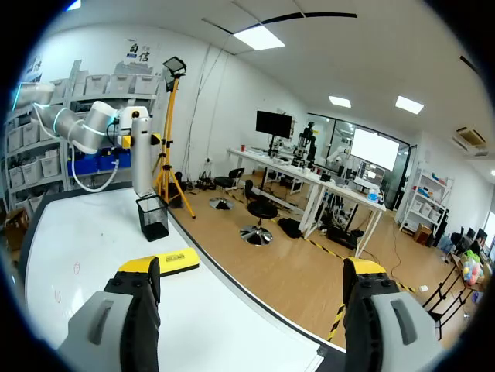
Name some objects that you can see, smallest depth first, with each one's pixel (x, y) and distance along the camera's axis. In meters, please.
1. black mesh pen holder: [152, 210], 0.352 m
2. gray storage bin: [147, 84], 1.266 m
3. white projection screen: [381, 151], 1.448 m
4. black stool: [261, 208], 1.653 m
5. white table: [312, 179], 1.729 m
6. yellow tripod: [160, 183], 1.881 m
7. black stool: [230, 181], 2.214 m
8. black monitor: [276, 124], 2.384 m

